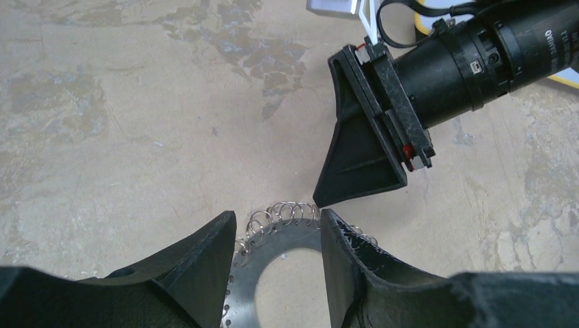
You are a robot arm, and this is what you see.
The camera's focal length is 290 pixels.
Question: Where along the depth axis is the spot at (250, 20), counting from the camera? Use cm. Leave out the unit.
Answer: 35.4

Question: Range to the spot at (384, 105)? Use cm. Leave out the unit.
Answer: 19.8

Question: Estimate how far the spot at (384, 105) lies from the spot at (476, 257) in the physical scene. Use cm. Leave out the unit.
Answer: 22.4

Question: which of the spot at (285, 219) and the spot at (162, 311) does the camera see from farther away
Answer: spot at (285, 219)

